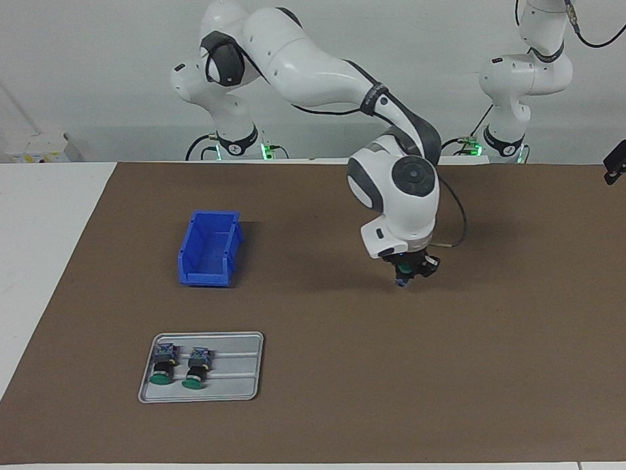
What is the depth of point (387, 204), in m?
0.642
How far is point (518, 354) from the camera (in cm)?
91.0
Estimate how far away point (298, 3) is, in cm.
146.3
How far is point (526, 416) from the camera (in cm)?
83.6
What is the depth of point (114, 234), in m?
1.075
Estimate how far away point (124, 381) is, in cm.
86.0
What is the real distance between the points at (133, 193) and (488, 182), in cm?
99.6
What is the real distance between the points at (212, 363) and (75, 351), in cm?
29.9
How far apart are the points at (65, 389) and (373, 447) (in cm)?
63.2
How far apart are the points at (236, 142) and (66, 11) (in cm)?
82.7
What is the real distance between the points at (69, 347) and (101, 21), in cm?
120.8
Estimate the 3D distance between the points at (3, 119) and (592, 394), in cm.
235.7
